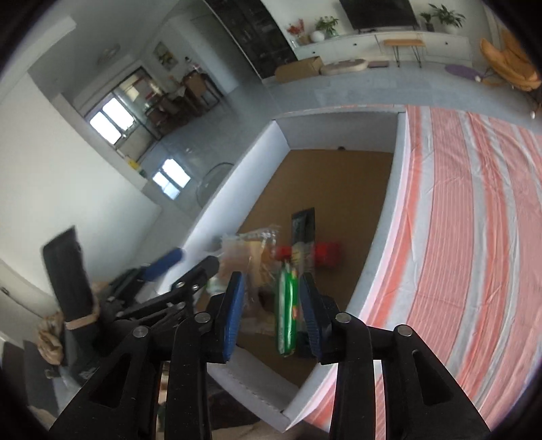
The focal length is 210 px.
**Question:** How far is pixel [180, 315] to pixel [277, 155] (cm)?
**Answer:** Approximately 44.8 centimetres

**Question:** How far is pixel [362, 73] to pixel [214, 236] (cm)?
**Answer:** Approximately 245.7 centimetres

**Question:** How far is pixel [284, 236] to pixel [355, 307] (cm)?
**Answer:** Approximately 21.9 centimetres

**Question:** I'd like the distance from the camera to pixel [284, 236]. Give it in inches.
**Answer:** Approximately 14.7 inches

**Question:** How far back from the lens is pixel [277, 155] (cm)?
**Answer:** Approximately 49.8 centimetres

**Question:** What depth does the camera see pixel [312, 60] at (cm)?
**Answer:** Approximately 200.2 centimetres

